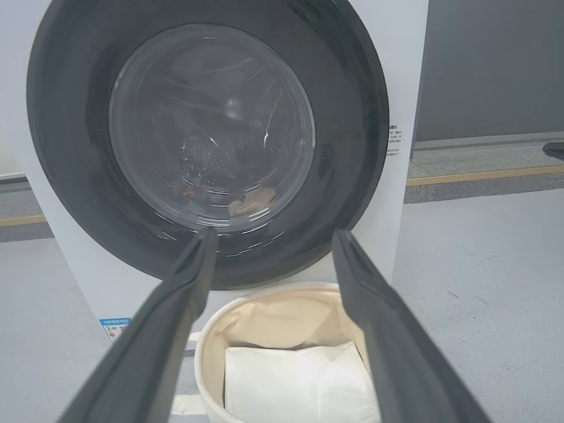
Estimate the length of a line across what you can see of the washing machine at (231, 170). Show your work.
Real size ≈ 61.3 cm
Endpoints: (24, 170), (406, 170)
Size in pixels = 406 - 24 = 382 px
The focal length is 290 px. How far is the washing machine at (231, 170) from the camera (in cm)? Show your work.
Distance = focal length × real size / size in pixels = 290 × 61.3 / 382 = 46.5 cm
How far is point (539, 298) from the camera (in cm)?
76.6
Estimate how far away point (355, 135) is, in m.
0.41
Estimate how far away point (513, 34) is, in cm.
126.3
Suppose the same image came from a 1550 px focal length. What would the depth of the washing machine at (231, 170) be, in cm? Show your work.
Distance = focal length × real size / size in pixels = 1550 × 61.3 / 382 = 248.7 cm
